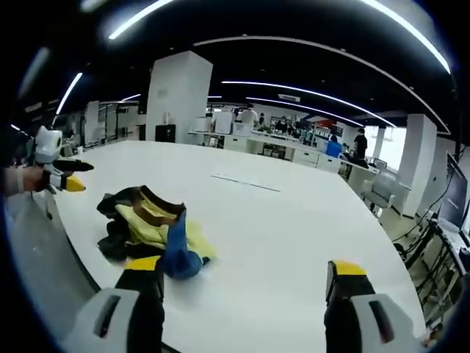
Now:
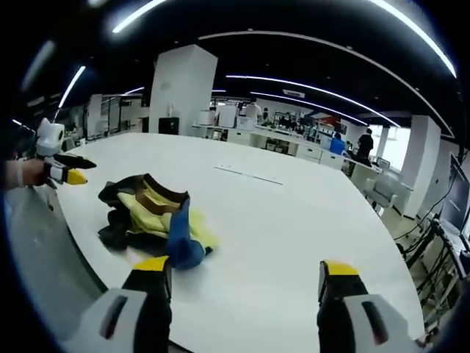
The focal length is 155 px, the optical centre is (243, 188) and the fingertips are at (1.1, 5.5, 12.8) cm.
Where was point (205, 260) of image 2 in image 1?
[202, 270]
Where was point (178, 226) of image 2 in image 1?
[175, 238]
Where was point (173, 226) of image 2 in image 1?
[170, 238]
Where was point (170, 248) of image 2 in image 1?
[168, 259]
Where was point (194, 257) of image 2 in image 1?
[192, 268]
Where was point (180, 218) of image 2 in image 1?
[177, 229]
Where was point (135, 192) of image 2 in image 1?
[133, 203]
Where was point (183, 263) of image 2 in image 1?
[181, 273]
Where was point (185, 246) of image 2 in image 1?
[182, 257]
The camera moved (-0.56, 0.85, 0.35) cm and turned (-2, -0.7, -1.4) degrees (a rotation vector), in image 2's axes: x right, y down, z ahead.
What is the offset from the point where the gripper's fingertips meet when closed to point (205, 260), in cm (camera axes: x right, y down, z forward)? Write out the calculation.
In image 1: (202, 270)
Lens distortion: too large to triangulate
Estimated depth ≈ 23.9 cm
Right of the camera ≈ -6.4 cm
Down from the camera ≈ 12.3 cm
From the fingertips = (right, down, depth) - fingertips = (-6.4, 12.3, 23.9) - (1.1, 5.5, 12.8) = (-7.5, 6.8, 11.1) cm
If I closed now, would that point be between the fingertips? no
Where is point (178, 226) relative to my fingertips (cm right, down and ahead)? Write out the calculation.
In image 1: (175, 238)
Lens distortion: too large to triangulate
Estimated depth ≈ 19.6 cm
Right of the camera ≈ -8.8 cm
Down from the camera ≈ 5.2 cm
From the fingertips = (right, down, depth) - fingertips = (-8.8, 5.2, 19.6) - (1.1, 5.5, 12.8) = (-9.9, -0.3, 6.8) cm
If I closed now, would that point be between the fingertips? no
